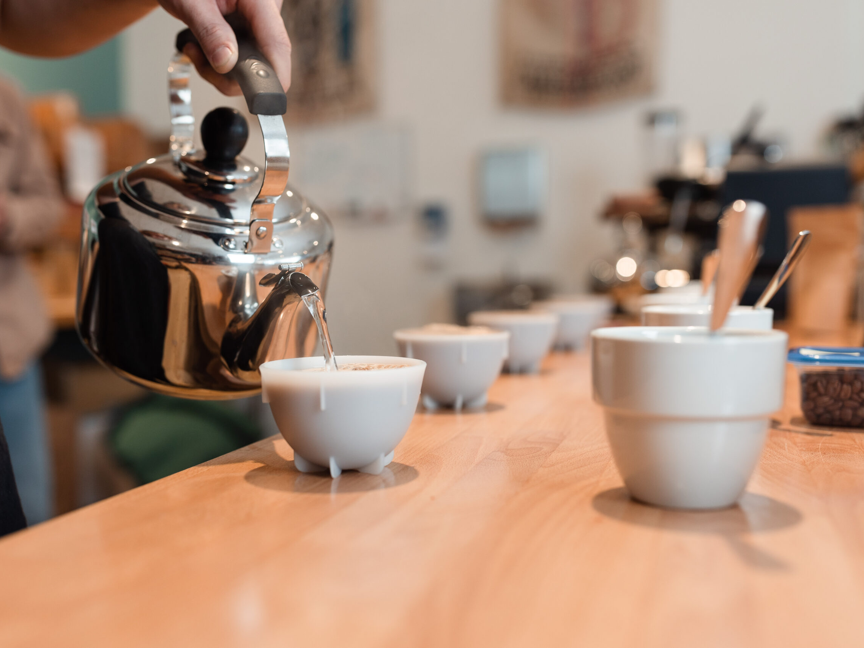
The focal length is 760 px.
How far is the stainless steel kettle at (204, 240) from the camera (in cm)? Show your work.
Edge pixels: (239, 37), (239, 396)
Real span ≈ 28.9 cm
Span in pixels = 396 − 37 = 359 px
Distance from the camera = focal length × real span ÷ span in pixels = 760 × 28.9 ÷ 359 = 61.2 cm
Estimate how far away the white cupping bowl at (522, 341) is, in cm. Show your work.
Edge pixels: (468, 321), (558, 321)
Real span ≈ 11.9 cm
Span in pixels = 558 − 468 = 90 px
Distance from the camera = focal length × real span ÷ span in pixels = 760 × 11.9 ÷ 90 = 100.5 cm
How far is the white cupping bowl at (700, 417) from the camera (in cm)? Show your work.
Edge pixels: (592, 395), (783, 395)
Real span ≈ 11.0 cm
Span in pixels = 783 − 592 = 191 px
Distance from the camera = focal length × real span ÷ span in pixels = 760 × 11.0 ÷ 191 = 43.8 cm
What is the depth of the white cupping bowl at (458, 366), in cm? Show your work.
Edge pixels: (393, 335), (509, 335)
Real span ≈ 11.3 cm
Span in pixels = 509 − 393 = 116 px
Distance from the camera = focal length × real span ÷ span in pixels = 760 × 11.3 ÷ 116 = 74.0 cm
